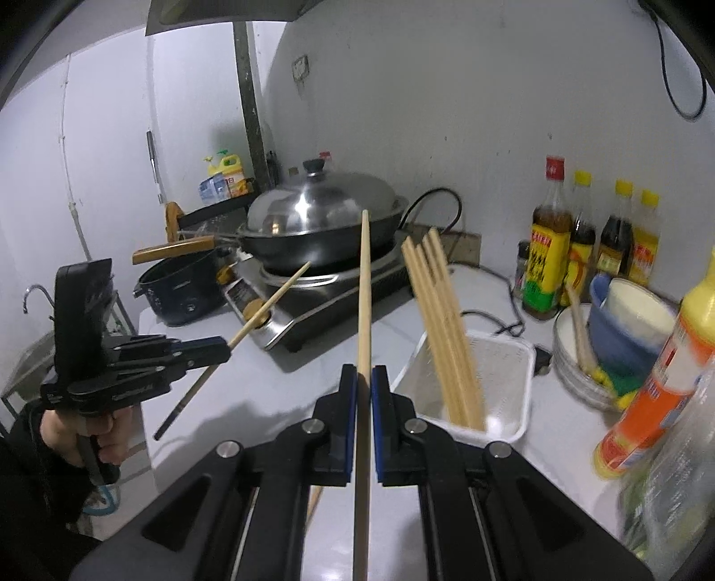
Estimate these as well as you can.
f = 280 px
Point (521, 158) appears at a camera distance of 40 centimetres.
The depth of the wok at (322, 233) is 38 centimetres.
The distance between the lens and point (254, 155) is 97 centimetres.
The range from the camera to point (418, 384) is 23 centimetres.
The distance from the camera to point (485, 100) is 39 centimetres.
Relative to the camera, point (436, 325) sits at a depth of 23 centimetres.
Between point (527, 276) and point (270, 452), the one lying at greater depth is point (527, 276).
